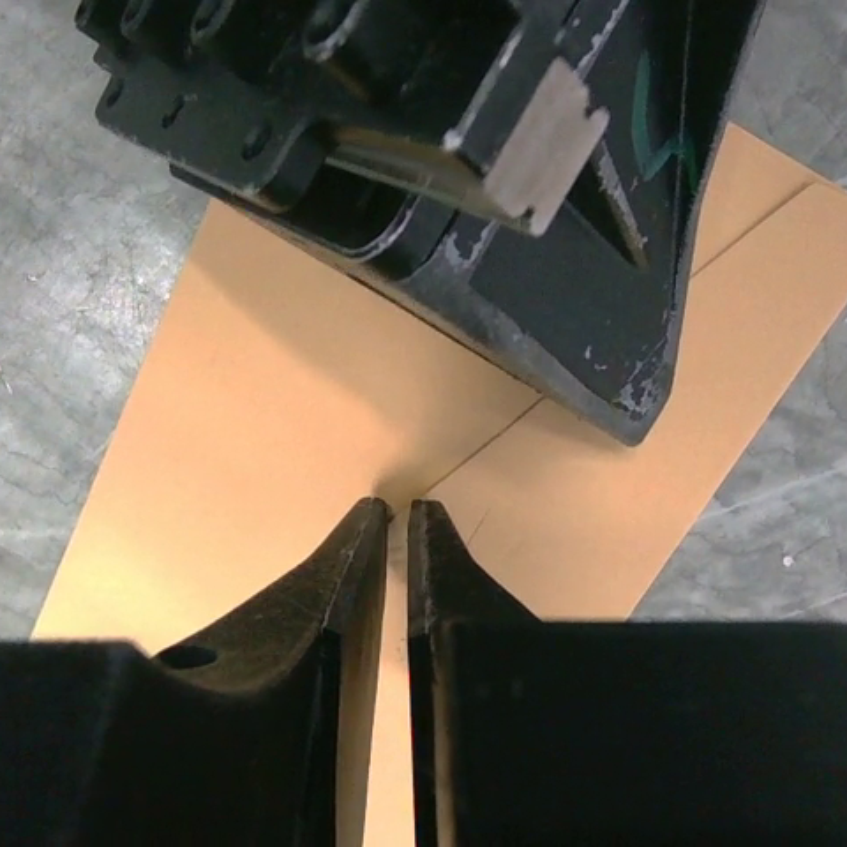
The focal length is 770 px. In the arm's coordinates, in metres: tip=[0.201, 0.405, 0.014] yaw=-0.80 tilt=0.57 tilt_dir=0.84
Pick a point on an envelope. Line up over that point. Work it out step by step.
Envelope: at (307, 404)
Going straight down, the gripper lands at: (401, 504)
Gap right in the picture ≈ -0.017 m
Gap up in the picture ≈ 0.021 m
Picture right, in the arm's axes = (cos(yaw), sin(yaw)) = (cos(-0.80), sin(-0.80)) = (0.697, -0.717)
Picture up, in the arm's axes = (-sin(yaw), cos(yaw)) = (0.717, 0.697)
Move = gap right * picture right + gap up * picture up = -0.017 * (0.697, -0.717) + 0.021 * (0.717, 0.697) = (0.003, 0.027) m
New position = tip + move = (0.201, 0.405) + (0.003, 0.027) = (0.204, 0.432) m
Length of the move = sqrt(0.003^2 + 0.027^2) = 0.027 m
Lined up to begin with (within 0.02 m)? 0.027 >= 0.02, so no
